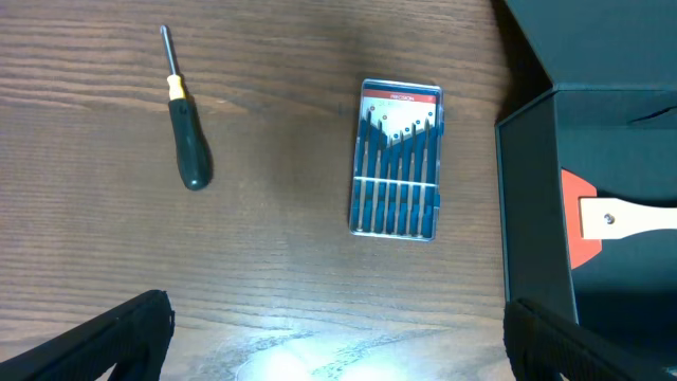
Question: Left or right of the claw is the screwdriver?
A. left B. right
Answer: A

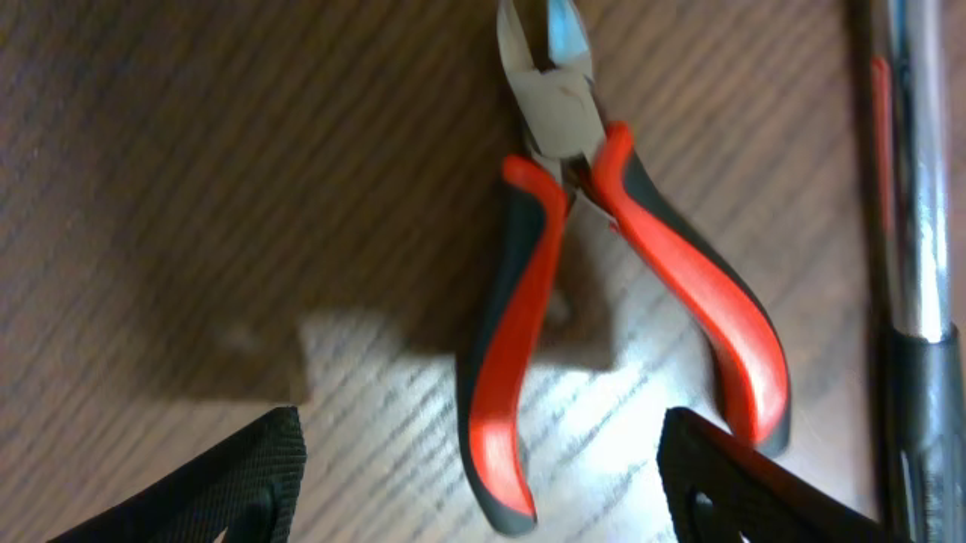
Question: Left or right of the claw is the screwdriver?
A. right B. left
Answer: A

